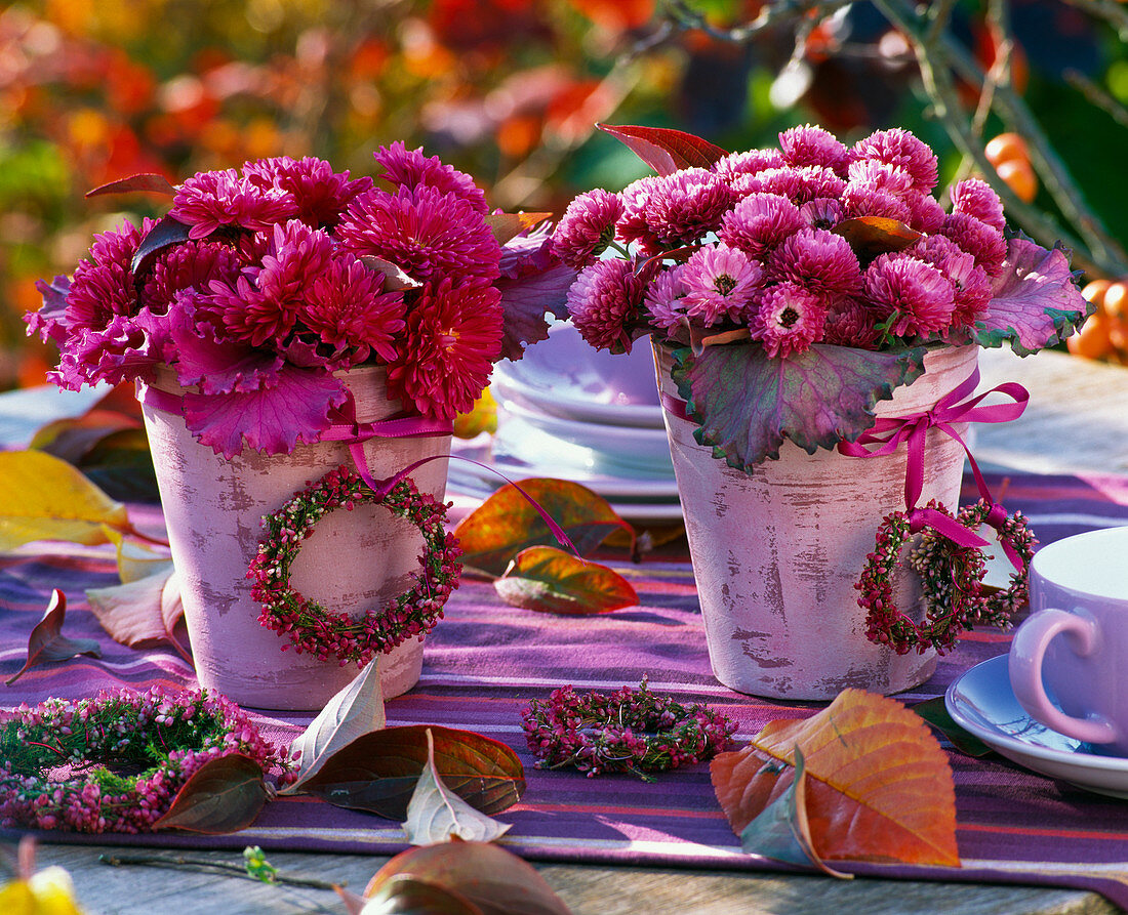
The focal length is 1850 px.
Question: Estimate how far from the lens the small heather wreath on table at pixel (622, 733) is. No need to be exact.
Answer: 0.74m

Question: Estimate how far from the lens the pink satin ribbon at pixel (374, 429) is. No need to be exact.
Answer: 0.78m

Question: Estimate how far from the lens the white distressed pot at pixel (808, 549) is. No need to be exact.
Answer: 0.79m

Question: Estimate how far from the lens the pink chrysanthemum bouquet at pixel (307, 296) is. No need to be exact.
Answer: 0.73m

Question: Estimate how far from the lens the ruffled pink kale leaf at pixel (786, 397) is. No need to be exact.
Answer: 0.73m

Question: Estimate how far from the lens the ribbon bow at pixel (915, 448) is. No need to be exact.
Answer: 0.78m

